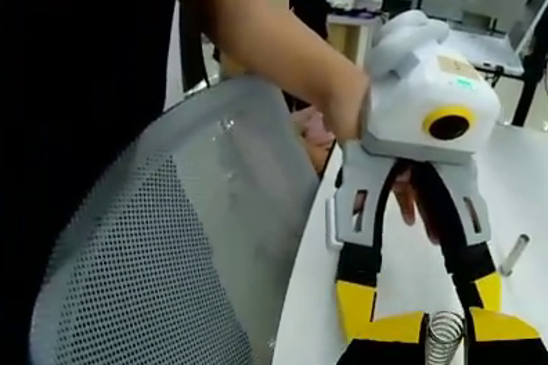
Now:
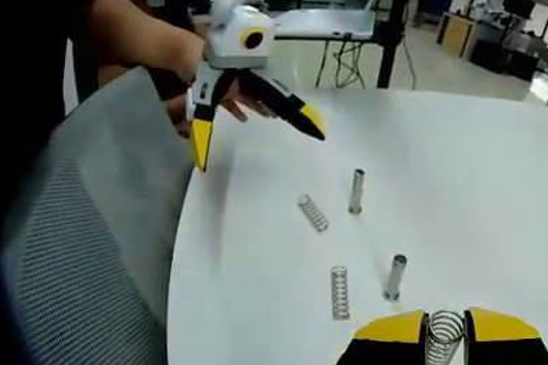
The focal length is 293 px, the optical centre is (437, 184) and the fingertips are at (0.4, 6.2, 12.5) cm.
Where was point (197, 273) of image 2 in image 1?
[308, 302]
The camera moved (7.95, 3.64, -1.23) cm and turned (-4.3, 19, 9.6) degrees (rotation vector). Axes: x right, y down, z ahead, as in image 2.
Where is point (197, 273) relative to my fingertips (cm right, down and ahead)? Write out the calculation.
Same point in image 1: (308, 302)
Lens distortion: too large to triangulate
Depth ≈ 20.8 cm
Right of the camera ≈ -23.9 cm
Down from the camera ≈ 8.9 cm
From the fingertips = (right, down, depth) - fingertips = (-23.9, 8.9, 20.8) - (0.4, 6.2, 12.5) = (-24.3, 2.7, 8.3) cm
Between the fingers? no
